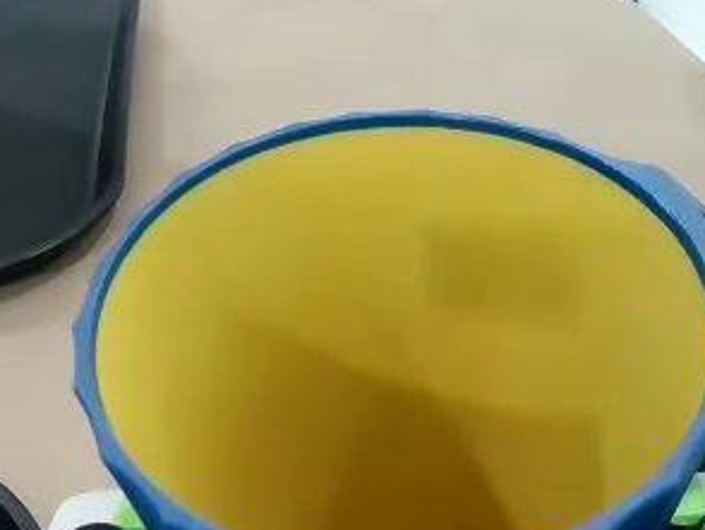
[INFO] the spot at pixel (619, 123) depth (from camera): 374 mm
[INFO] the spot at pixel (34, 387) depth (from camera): 251 mm
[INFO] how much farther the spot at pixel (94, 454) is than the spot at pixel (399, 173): 102 mm
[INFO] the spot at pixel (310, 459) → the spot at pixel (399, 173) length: 56 mm
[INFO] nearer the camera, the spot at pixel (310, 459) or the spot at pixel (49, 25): The spot at pixel (310, 459)
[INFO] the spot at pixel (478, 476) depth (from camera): 156 mm
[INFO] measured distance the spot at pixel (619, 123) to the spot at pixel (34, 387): 269 mm
